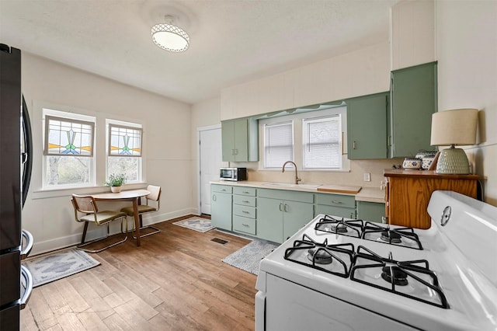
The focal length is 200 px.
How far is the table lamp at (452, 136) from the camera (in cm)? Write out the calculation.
Edges: (454, 109), (454, 174)
Physical size ≈ 37.5 cm
Apparent size = 174 − 109 = 65 px
Distance = focal length × physical size / apparent size = 200 × 37.5 / 65 = 115.4 cm
